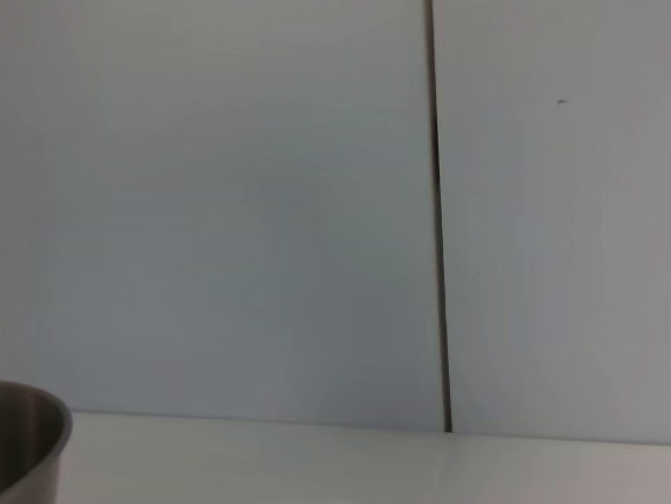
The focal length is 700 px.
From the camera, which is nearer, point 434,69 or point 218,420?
point 434,69

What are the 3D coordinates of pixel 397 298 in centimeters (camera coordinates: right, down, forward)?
(4.1, 3.1, 46.9)

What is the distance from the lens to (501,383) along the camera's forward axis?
0.459 metres

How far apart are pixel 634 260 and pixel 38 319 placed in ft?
1.428

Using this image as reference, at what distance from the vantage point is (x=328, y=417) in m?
0.499

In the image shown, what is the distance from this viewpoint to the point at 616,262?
16.76 inches

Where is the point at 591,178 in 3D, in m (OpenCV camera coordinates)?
(0.153, -0.044, 0.422)

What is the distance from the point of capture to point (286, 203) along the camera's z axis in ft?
1.573

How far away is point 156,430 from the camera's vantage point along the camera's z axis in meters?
0.512

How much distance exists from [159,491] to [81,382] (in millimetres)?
179

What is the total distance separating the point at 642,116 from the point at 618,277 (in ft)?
0.313

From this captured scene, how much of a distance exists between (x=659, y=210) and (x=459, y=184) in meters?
0.117

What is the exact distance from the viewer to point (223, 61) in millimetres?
474

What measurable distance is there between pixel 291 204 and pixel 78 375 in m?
0.228

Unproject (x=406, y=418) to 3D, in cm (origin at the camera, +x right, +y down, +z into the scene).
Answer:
(4.9, 11.4, 48.2)

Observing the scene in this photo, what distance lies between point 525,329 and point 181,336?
0.246 meters

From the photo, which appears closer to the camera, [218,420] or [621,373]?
[621,373]

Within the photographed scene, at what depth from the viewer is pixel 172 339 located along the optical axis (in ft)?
1.726

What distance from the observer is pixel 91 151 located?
20.35 inches

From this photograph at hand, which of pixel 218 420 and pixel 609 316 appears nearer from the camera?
pixel 609 316

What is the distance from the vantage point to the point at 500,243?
1.454ft
